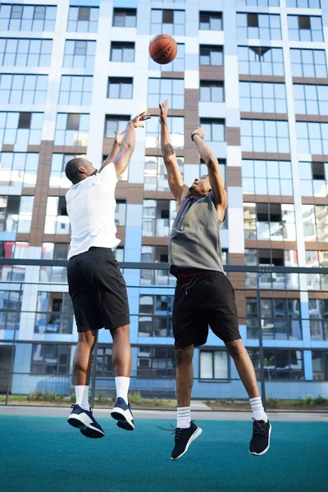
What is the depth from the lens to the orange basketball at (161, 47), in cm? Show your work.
Edge pixels: (163, 33), (163, 64)
Actual size parallel to the image plane ≈ 28.4 cm
Size in pixels = 64 - 33 = 31 px
Focal length ≈ 400 px
Depth = focal length × actual size / size in pixels = 400 × 28.4 / 31 = 366.5 cm
